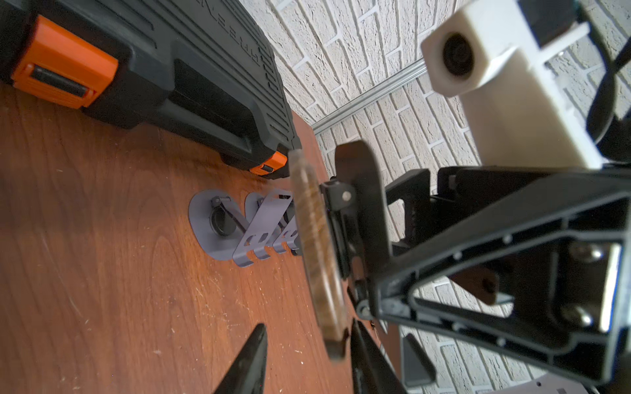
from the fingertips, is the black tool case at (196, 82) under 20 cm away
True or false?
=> false
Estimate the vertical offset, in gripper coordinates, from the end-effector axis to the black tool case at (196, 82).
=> up by 8.9 cm
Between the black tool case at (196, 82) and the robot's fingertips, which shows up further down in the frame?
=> the robot's fingertips
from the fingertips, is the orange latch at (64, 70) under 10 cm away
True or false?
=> false
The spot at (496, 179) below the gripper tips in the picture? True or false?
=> false
